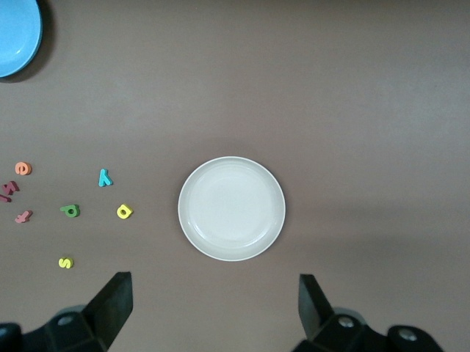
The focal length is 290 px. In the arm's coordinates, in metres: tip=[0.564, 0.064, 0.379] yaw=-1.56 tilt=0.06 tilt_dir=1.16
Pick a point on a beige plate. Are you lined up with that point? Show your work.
Beige plate: at (231, 207)
Going straight down, the gripper lands at: (239, 189)
Offset right in the image ≈ -0.014 m
Offset up in the image ≈ -0.035 m
Image right, in the arm's axes = (cos(yaw), sin(yaw)) = (cos(-1.56), sin(-1.56)) = (0.011, -1.000)
Image up, in the arm's axes = (-sin(yaw), cos(yaw)) = (1.000, 0.011)
Move = offset right * image right + offset up * image up = -0.014 * (0.011, -1.000) + (-0.035) * (1.000, 0.011) = (-0.035, 0.014) m
New position = tip + move = (0.564, 0.064) + (-0.035, 0.014) = (0.529, 0.078) m
Distance to move = sqrt((-0.035)^2 + 0.014^2) = 0.038 m
Lined up (within 0.02 m)? 0.038 >= 0.02, so no
